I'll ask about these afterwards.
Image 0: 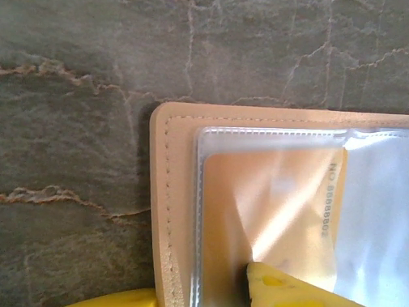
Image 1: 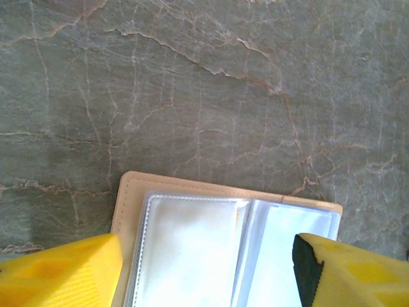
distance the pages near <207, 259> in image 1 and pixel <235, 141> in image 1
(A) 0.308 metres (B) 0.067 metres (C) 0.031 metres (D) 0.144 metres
(B)
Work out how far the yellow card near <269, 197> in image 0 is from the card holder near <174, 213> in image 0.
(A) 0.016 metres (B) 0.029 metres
(B)
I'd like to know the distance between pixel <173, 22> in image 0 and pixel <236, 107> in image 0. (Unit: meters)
0.027 metres
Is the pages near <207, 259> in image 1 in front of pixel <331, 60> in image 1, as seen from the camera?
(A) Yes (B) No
(A)
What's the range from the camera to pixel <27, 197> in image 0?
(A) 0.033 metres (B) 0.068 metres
(B)
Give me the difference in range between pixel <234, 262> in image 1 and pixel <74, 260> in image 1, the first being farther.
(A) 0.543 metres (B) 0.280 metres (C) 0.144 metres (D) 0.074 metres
(D)
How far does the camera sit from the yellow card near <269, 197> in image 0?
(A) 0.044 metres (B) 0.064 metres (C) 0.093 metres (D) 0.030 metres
(C)
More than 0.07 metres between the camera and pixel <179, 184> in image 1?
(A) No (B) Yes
(B)
